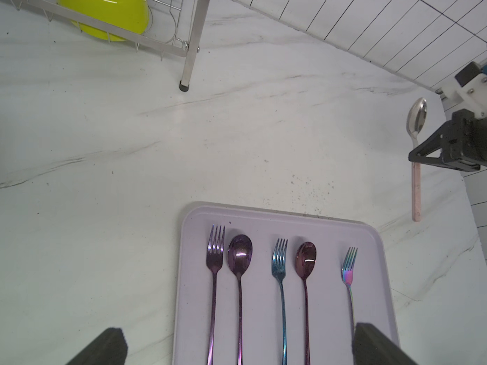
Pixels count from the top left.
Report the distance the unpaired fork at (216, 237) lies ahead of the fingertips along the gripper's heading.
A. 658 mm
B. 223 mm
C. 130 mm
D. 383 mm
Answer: B. 223 mm
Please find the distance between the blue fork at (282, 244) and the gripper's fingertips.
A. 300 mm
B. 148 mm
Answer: A. 300 mm
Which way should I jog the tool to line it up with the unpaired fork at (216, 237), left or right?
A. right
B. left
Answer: B. left
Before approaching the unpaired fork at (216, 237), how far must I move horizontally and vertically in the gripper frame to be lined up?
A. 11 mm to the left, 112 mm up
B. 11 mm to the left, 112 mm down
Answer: B. 11 mm to the left, 112 mm down
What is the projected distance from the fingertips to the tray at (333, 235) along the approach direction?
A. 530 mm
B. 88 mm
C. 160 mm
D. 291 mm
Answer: D. 291 mm
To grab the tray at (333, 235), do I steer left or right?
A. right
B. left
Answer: A. right
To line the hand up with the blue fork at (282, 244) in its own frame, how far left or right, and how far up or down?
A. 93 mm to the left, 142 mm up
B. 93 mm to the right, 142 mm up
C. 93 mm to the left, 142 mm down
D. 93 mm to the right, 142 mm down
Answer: D. 93 mm to the right, 142 mm down
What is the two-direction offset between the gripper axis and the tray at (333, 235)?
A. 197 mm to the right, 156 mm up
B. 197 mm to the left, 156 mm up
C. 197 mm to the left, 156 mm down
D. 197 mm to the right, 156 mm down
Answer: D. 197 mm to the right, 156 mm down
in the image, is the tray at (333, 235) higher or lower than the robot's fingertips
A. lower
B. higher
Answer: B. higher
